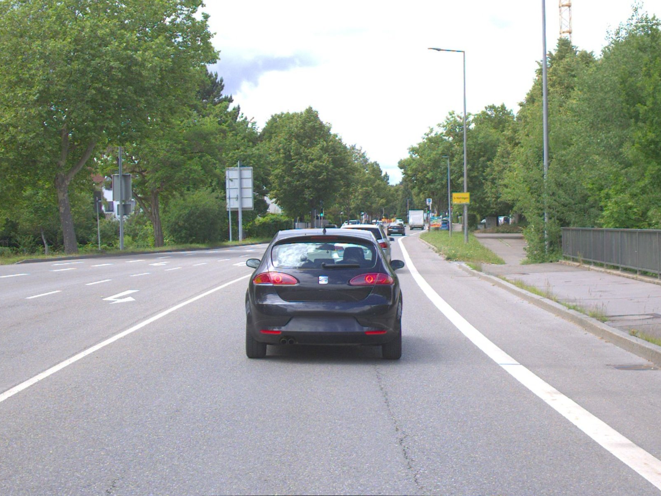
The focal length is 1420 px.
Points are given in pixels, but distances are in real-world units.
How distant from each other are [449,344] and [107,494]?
34.0 feet

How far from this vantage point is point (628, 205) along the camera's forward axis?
37943mm

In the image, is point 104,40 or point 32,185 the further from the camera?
point 32,185

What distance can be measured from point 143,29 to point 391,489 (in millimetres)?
58193

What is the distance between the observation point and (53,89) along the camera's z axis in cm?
6146

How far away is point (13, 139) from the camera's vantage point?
63.9 m

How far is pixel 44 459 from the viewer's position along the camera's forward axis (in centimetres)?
904

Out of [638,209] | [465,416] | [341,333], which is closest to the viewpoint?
[465,416]

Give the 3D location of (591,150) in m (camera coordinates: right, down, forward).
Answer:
(7.70, -2.85, 41.77)

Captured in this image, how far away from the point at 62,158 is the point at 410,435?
54.7 metres

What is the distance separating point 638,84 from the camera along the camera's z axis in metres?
38.2

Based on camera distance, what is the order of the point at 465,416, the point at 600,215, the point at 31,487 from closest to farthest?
the point at 31,487 < the point at 465,416 < the point at 600,215

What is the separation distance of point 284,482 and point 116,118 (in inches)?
2280

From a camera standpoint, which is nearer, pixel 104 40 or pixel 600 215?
pixel 600 215

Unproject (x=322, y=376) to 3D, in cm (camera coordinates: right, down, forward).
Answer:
(-8, 125, 1390)

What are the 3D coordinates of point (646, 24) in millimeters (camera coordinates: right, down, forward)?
(9160, -6440, 41165)

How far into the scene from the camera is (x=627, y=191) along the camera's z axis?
130 feet

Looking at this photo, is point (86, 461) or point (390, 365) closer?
point (86, 461)

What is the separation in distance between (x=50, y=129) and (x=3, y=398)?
50903 millimetres

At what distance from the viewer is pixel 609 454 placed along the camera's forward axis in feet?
30.5

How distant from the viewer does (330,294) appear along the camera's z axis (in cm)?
1457

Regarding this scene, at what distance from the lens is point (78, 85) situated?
62.7m

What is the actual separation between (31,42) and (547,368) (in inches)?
2006
